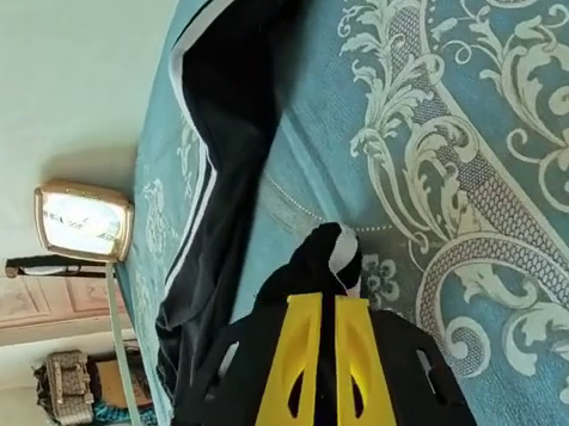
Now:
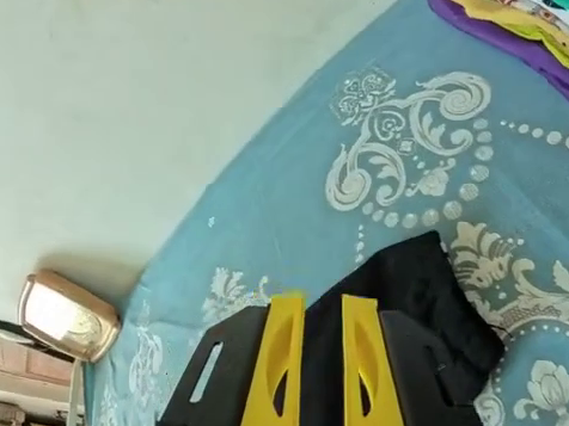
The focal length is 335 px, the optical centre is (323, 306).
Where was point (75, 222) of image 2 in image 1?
[62, 118]
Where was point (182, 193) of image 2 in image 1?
[149, 49]
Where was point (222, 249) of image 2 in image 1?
hidden
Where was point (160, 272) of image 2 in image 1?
[150, 129]
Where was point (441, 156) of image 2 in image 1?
out of view
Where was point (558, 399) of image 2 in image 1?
out of view
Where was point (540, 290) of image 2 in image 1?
out of view
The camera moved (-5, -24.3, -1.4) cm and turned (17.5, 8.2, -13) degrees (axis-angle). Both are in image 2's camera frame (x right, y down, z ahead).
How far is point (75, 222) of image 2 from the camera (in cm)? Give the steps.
Same point in image 1: (62, 118)
Lens distortion: too large to triangulate
Depth: about 72.3 cm
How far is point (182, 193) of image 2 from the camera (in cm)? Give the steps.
Same point in image 1: (149, 49)
Lens distortion: too large to triangulate
Depth: about 74.5 cm
